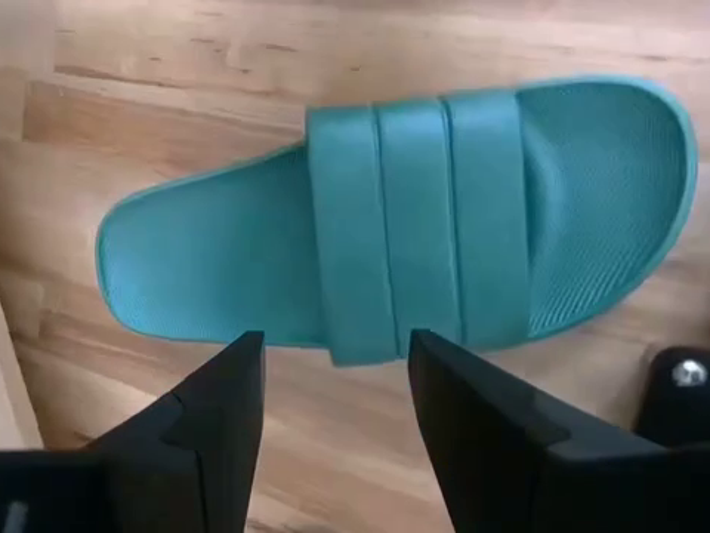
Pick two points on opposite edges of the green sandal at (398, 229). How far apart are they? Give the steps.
Actual size ≈ 26.1 cm
Edges: (96, 264), (693, 196)
Size in the image = √((693 − 96)² + (264 − 196)²) = 601 px
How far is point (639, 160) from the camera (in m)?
0.176
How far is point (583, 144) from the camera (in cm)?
18.3
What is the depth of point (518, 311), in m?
0.172
